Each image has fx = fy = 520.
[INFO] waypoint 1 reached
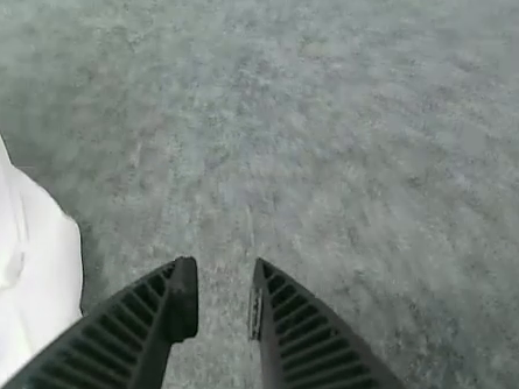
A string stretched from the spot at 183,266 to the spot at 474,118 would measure 230 mm.
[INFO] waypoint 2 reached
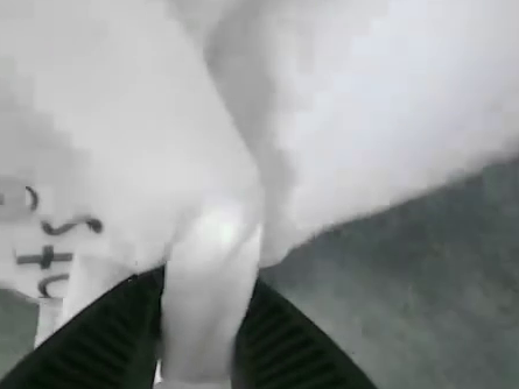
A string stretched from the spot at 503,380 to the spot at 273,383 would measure 122 mm.
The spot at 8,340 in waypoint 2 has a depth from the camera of 180 mm.
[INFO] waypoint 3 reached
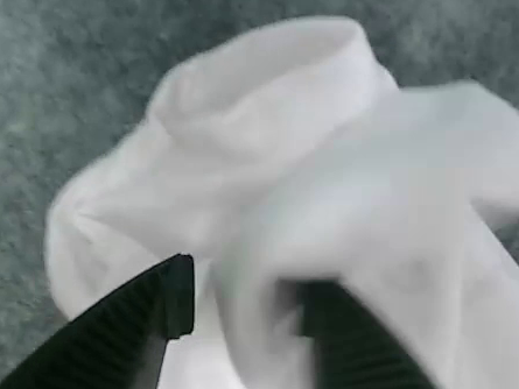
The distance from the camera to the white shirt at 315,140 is 144 mm.
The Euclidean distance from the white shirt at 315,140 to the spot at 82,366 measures 83 mm.
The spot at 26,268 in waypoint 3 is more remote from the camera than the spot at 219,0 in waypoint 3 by 25 mm.
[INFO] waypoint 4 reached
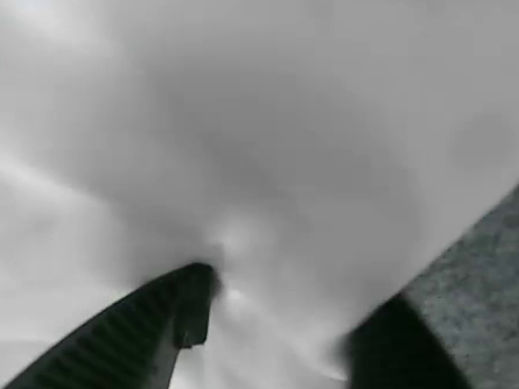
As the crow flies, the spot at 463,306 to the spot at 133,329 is 83 mm.
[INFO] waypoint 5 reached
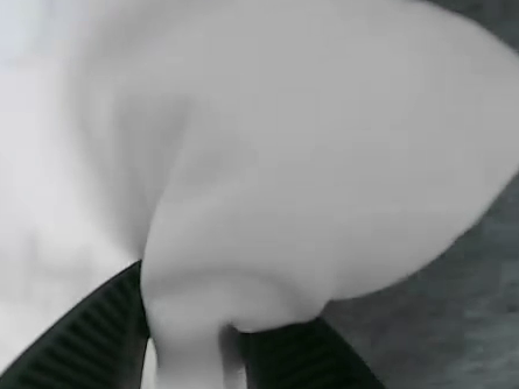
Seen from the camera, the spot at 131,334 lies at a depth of 111 mm.
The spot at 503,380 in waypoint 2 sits 182 mm from the camera.
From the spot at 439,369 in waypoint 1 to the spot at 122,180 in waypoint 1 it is 170 mm.
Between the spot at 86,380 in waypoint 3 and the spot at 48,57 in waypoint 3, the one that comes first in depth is the spot at 86,380 in waypoint 3.
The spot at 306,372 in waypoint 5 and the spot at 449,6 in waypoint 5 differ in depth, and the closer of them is the spot at 306,372 in waypoint 5.
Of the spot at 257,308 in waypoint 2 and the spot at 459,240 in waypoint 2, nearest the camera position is the spot at 257,308 in waypoint 2.
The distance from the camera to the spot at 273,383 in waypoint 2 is 93 mm.
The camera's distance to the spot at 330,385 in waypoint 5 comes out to 98 mm.
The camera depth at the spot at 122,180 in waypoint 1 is 267 mm.
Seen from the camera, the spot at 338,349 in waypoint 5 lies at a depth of 108 mm.
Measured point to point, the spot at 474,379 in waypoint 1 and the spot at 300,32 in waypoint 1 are 221 mm apart.
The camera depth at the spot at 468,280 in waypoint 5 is 159 mm.
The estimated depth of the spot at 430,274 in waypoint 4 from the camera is 151 mm.
